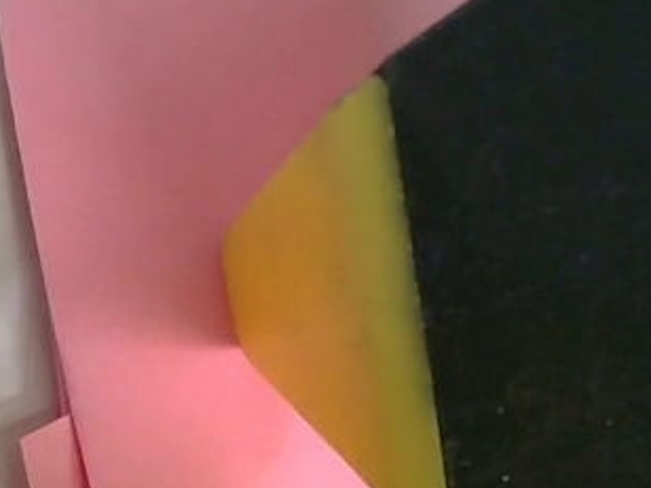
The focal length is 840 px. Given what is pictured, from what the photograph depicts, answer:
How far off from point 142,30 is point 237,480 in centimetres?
5.7

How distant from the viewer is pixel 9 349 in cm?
8.3

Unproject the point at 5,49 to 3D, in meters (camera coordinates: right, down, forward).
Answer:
(-0.033, -0.020, 0.086)

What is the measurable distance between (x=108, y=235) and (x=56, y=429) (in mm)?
22

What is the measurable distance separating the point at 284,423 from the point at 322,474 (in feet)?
0.037

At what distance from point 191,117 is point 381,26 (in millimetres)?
44

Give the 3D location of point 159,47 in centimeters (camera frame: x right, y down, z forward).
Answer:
(-2.0, -2.3, 10.1)

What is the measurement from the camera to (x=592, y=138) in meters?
0.048

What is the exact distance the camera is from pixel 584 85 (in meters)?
0.048

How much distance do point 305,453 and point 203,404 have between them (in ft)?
0.067

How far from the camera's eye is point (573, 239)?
0.050 m

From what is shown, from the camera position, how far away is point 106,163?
9.4 cm

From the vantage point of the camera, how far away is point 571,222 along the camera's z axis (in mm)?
50

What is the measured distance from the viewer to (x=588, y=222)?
0.162 ft

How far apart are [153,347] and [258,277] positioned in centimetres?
1.6

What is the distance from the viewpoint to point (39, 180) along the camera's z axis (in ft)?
0.287

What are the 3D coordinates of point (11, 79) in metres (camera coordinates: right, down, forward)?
(-0.032, -0.017, 0.086)

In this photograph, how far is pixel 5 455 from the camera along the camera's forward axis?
82mm
